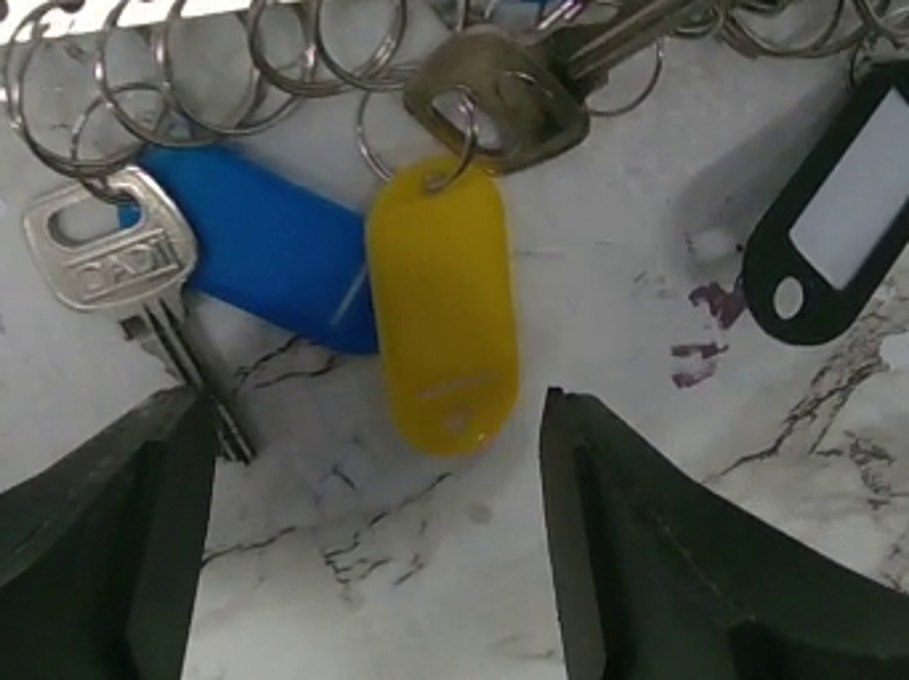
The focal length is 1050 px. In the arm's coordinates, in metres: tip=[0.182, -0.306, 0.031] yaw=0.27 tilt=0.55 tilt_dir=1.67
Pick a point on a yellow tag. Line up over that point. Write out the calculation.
Yellow tag: pixel (434, 243)
Spot straight below the gripper: (370, 374)
Gap right in the picture ≈ 0.009 m
Gap up in the picture ≈ 0.022 m
Picture right, in the arm's axes = (cos(yaw), sin(yaw)) = (cos(0.27), sin(0.27)) = (0.964, 0.267)
Picture up, in the arm's axes = (-sin(yaw), cos(yaw)) = (-0.267, 0.964)
Move = gap right × picture right + gap up × picture up = 0.009 × (0.964, 0.267) + 0.022 × (-0.267, 0.964) = (0.003, 0.024) m
Goal = tip + move = (0.182, -0.306) + (0.003, 0.024) = (0.185, -0.282) m
Distance to move = √(0.003² + 0.024²) = 0.024 m
Lined up before moving (within 0.02 m)? 0.024 ≥ 0.02, so no
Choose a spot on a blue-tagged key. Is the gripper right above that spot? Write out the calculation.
Blue-tagged key: pixel (283, 245)
Spot straight below the gripper: (370, 374)
Gap right in the picture ≈ -0.013 m
Gap up in the picture ≈ 0.021 m
Picture right, in the arm's axes = (cos(yaw), sin(yaw)) = (cos(0.27), sin(0.27)) = (0.964, 0.267)
Picture up, in the arm's axes = (-sin(yaw), cos(yaw)) = (-0.267, 0.964)
Move = gap right × picture right + gap up × picture up = -0.013 × (0.964, 0.267) + 0.021 × (-0.267, 0.964) = (-0.018, 0.017) m
Goal = tip + move = (0.182, -0.306) + (-0.018, 0.017) = (0.164, -0.289) m
Distance to move = √((-0.018)² + 0.017²) = 0.025 m
Lined up (within 0.02 m)? 0.025 ≥ 0.02, so no
